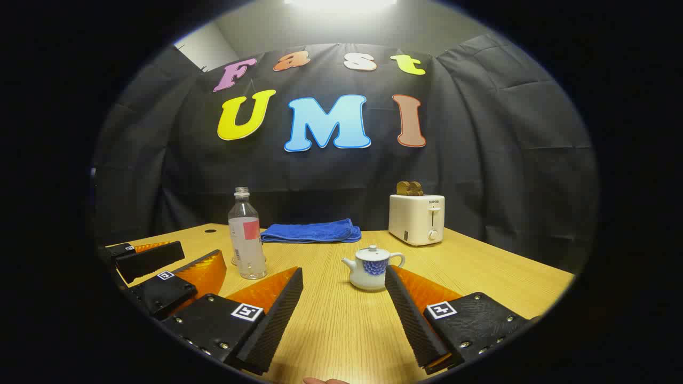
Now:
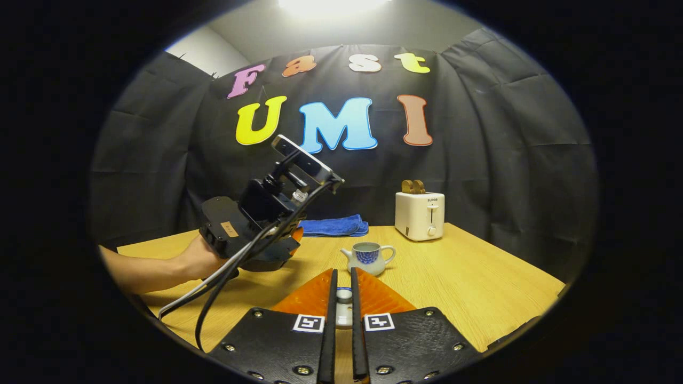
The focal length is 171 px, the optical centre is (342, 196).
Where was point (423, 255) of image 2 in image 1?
[429, 260]
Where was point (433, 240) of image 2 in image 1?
[434, 245]
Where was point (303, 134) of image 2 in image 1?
[291, 130]
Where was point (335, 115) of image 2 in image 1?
[326, 111]
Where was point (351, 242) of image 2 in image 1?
[345, 249]
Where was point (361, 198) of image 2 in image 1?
[352, 200]
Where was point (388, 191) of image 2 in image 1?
[380, 193]
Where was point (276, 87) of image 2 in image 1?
[266, 81]
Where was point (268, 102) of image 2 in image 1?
[255, 96]
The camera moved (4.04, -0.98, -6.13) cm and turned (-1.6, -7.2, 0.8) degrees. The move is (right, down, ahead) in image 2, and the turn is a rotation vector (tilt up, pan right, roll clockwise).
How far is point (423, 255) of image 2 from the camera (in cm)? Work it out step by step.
Match in image 1: (429, 260)
Lens distortion: too large to triangulate
Depth ≈ 36.8 cm
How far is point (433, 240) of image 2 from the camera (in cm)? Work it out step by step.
Match in image 1: (434, 245)
Lens distortion: too large to triangulate
Depth ≈ 45.9 cm
